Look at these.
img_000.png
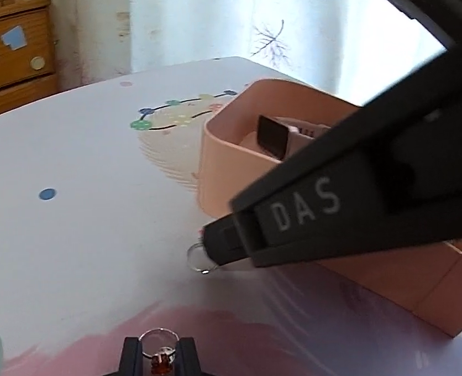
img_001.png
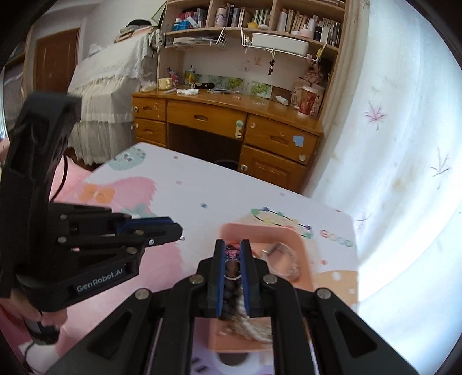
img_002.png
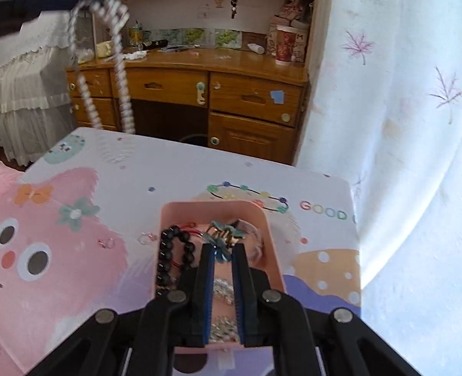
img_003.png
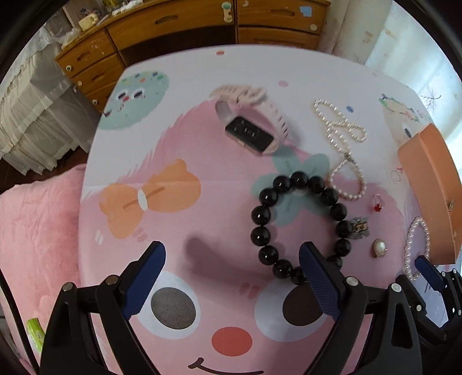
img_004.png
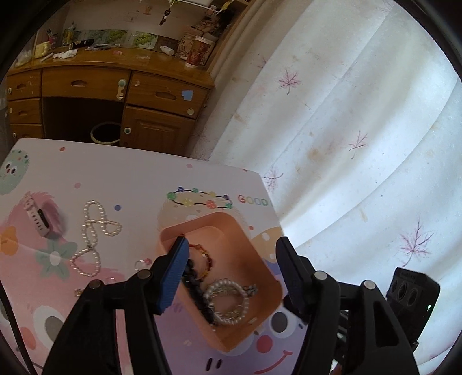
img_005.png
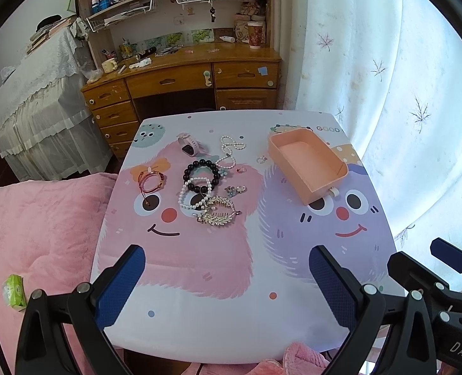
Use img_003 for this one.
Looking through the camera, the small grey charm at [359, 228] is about 11.8 centimetres away.
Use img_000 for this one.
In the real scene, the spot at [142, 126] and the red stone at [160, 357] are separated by 18.5 centimetres, point to point.
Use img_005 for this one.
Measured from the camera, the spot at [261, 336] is 24.3 centimetres away.
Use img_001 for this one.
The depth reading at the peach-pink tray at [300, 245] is 24.8 centimetres.
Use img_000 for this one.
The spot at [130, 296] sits 13.5 centimetres from the camera.
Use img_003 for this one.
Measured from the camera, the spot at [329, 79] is 18.0 centimetres away.
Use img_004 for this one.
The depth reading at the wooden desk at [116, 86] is 49.6 centimetres.
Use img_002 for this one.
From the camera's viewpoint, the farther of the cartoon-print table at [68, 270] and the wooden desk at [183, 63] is the wooden desk.
